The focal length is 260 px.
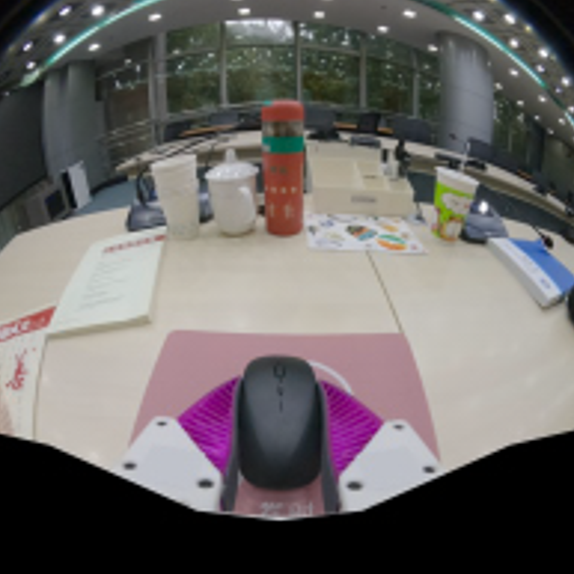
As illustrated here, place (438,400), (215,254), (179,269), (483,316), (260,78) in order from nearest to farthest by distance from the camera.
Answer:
(438,400) → (483,316) → (179,269) → (215,254) → (260,78)

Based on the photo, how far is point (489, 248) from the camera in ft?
1.40

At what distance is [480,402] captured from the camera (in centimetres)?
18.6

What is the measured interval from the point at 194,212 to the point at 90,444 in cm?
38.8

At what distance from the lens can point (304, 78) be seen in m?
3.75

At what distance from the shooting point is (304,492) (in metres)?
0.14

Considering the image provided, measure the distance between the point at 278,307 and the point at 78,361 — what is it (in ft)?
0.84

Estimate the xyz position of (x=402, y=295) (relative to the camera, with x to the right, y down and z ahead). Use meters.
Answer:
(0.152, 0.012, 0.317)

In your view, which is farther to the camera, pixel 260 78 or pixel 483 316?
pixel 260 78

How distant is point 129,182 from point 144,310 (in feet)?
15.31

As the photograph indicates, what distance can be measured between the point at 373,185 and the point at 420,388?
432mm

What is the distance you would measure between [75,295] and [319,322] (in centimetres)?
35.8

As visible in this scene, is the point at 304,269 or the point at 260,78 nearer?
the point at 304,269

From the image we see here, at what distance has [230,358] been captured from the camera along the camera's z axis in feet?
0.80

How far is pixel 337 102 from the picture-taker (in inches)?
161.74

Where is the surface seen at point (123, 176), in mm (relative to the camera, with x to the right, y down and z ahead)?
(-3189, -2157, 4010)

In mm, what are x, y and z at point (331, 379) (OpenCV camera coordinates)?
(41, 84, 226)

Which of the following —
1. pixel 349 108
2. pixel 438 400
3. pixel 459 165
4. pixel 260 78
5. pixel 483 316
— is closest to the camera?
pixel 438 400

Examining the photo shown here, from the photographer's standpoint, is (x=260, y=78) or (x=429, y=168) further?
(x=260, y=78)

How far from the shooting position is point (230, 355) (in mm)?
246

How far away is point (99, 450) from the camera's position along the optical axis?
148 millimetres

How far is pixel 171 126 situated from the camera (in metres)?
3.34

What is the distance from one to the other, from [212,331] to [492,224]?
0.62m
